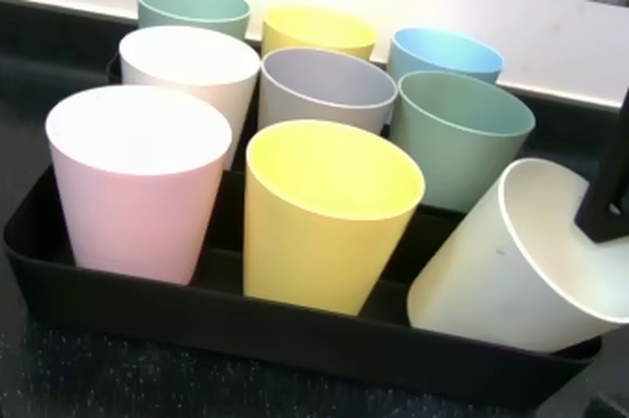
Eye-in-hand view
Between the yellow cup at pixel 335,183 and the white cup at pixel 529,288, which is at greater depth? Reply in plain English.
Answer: Between the yellow cup at pixel 335,183 and the white cup at pixel 529,288, the object deeper in the scene is the yellow cup.
Looking at the picture, what's the actual width of the yellow cup at pixel 335,183 in cm? Reply in plain English.
Answer: In reality, the yellow cup at pixel 335,183 is 6 centimetres wide.
Quick check: width of the pink cup at pixel 140,139 in cm? Reply in plain English.
Answer: The real width of the pink cup at pixel 140,139 is roughly 7 centimetres.
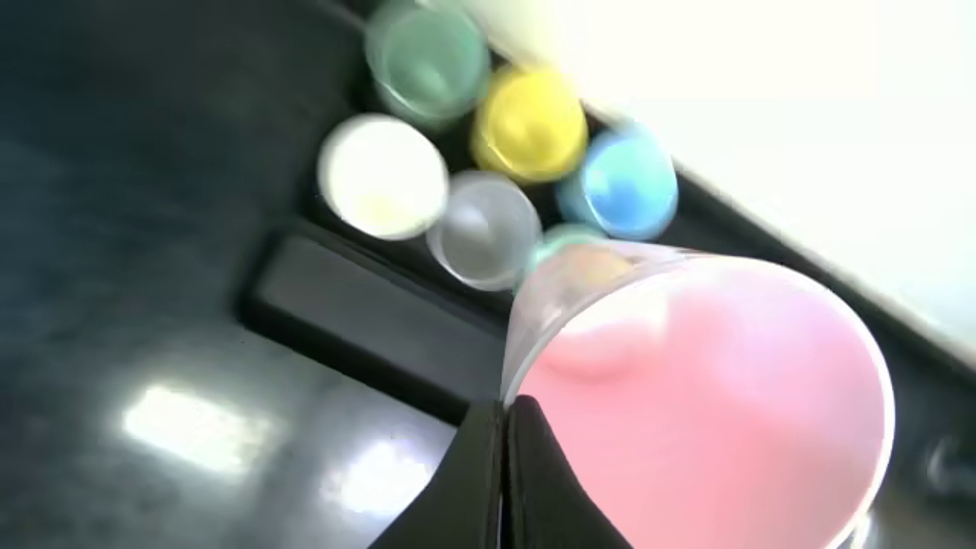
Between the pink cup at pixel 706,380 and the yellow cup at pixel 529,122, which is at greater depth? Reply in plain English.
Answer: Between the pink cup at pixel 706,380 and the yellow cup at pixel 529,122, the object deeper in the scene is the yellow cup.
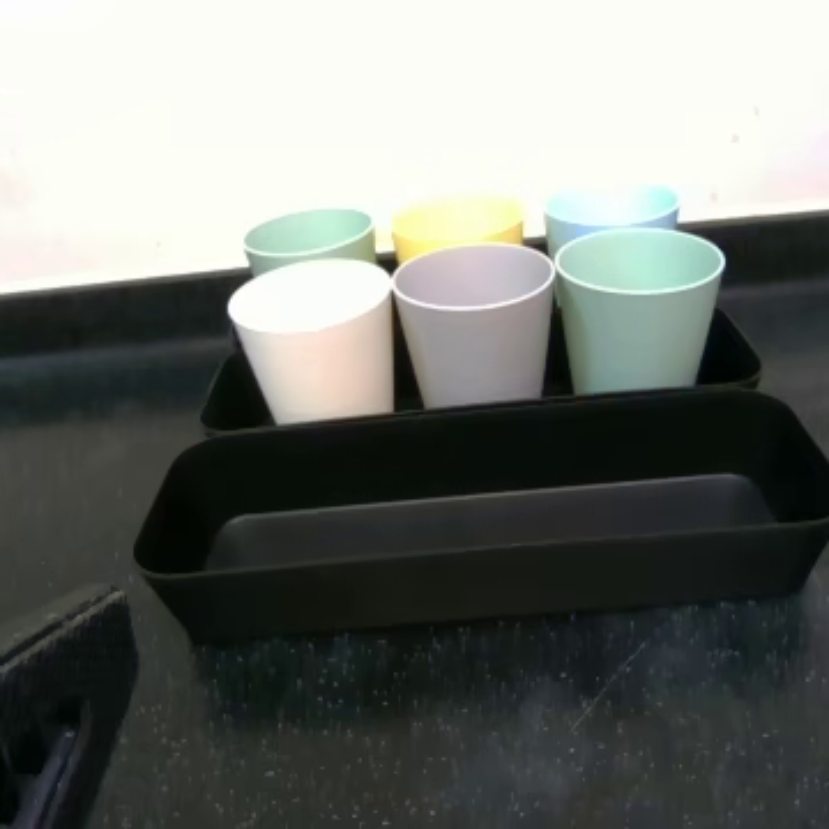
Between the white cup at pixel 344,367 and the yellow cup at pixel 468,219, which is at greater depth? Reply in plain English.
Answer: Between the white cup at pixel 344,367 and the yellow cup at pixel 468,219, the object deeper in the scene is the yellow cup.
